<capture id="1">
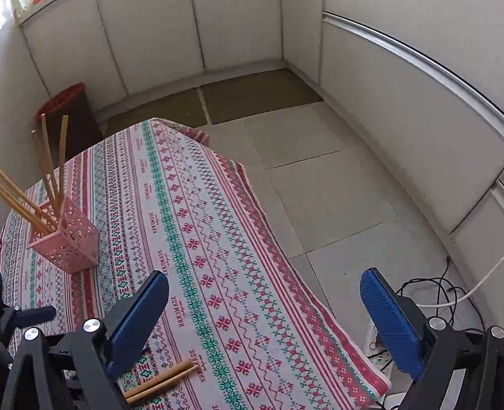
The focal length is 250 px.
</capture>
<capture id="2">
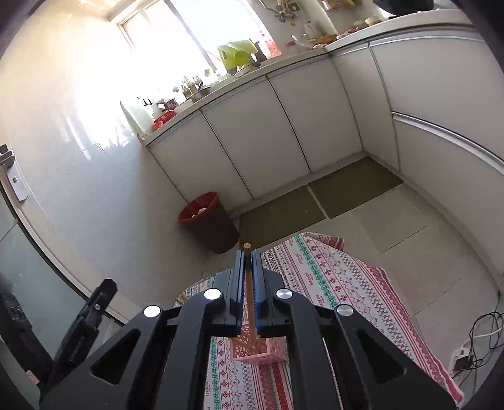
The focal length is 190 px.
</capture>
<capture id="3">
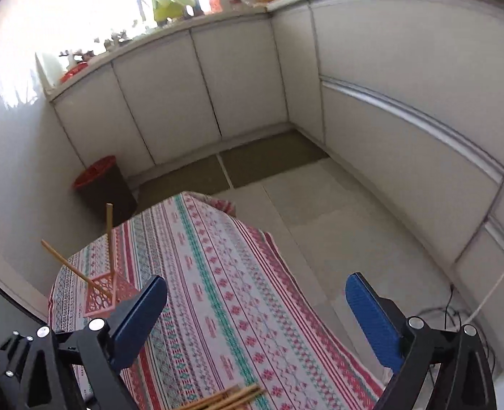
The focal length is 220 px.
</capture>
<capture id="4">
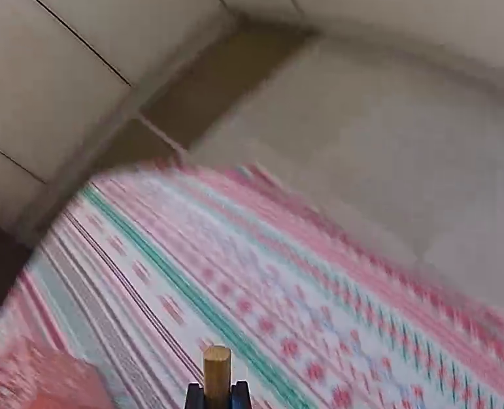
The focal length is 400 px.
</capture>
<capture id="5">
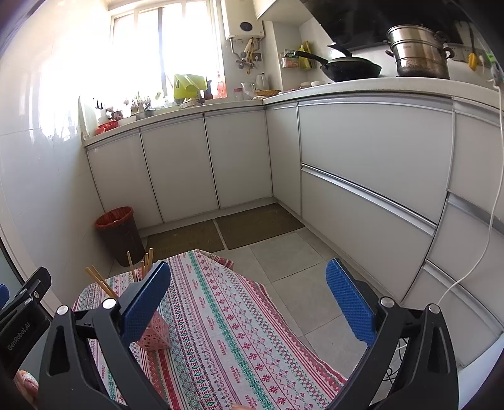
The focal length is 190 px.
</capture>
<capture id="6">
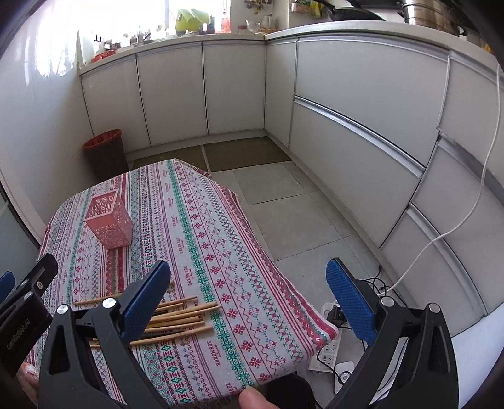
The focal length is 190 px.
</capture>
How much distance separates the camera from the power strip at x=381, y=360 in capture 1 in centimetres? The depth of the power strip at x=381, y=360 in capture 1 is 37.7 centimetres.
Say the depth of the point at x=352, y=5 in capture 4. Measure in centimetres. The estimated depth of the point at x=352, y=5 in capture 4 from the camera is 75.3 centimetres.
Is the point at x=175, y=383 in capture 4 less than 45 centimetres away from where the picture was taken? yes
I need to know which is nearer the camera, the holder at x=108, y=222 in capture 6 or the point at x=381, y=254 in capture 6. Of the holder at x=108, y=222 in capture 6 and the point at x=381, y=254 in capture 6, the one in front from the camera's view is the holder at x=108, y=222 in capture 6.
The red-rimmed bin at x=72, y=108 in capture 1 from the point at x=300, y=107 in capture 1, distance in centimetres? The vector from the red-rimmed bin at x=72, y=108 in capture 1 to the point at x=300, y=107 in capture 1 has a length of 93.9 centimetres.
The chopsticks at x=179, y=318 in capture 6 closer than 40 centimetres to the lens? yes
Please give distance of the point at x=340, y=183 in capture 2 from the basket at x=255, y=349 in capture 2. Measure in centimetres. As the crow flies, the point at x=340, y=183 in capture 2 to the basket at x=255, y=349 in capture 2 is 103.1 centimetres.
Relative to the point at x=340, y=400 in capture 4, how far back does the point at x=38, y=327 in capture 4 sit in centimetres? Seen from the camera, the point at x=38, y=327 in capture 4 lies further off than the point at x=340, y=400 in capture 4 by about 21.5 centimetres.
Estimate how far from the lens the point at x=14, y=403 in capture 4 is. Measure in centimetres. Seen from the camera, the point at x=14, y=403 in capture 4 lies at a depth of 28.4 centimetres.
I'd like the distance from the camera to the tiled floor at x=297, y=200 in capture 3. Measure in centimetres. The depth at the tiled floor at x=297, y=200 in capture 3 is 84.8 centimetres.
